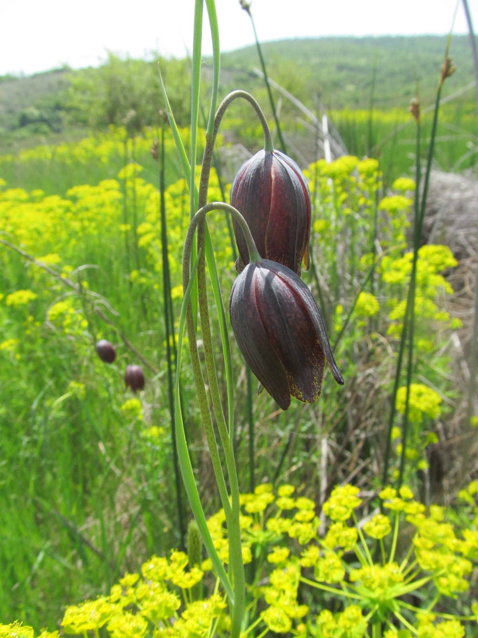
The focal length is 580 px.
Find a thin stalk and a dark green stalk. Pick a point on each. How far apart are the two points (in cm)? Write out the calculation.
Thin stalk: pixel (169, 344), depth ≈ 26.5 cm
Dark green stalk: pixel (415, 255), depth ≈ 28.3 cm
Difference across the image ≈ 12.5 cm
Depth difference = 28.3 - 26.5 = 1.8 cm
Distance = √(difference across the image² + depth difference²) = √(12.5² + 1.8²) = 12.6 cm
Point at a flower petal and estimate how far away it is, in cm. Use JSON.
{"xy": [257, 337], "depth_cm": 16.4}
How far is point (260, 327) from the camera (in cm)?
16.4
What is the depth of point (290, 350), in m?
0.165
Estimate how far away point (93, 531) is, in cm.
36.9
